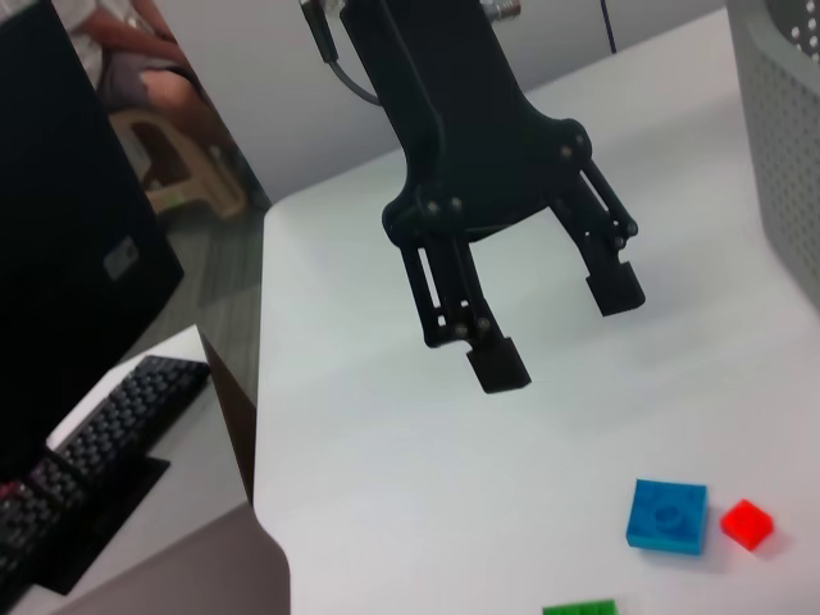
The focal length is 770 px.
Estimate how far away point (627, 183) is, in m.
0.572
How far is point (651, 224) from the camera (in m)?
0.525
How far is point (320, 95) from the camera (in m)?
0.777
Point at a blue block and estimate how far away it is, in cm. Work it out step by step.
Location: (666, 516)
Edges: (630, 512), (706, 521)
Apparent size = √((706 - 630)² + (521 - 512)²) = 77 px
Real size ≈ 3.3 cm
Depth = focal length × real size / apparent size = 770 × 3.3 / 77 = 33.0 cm
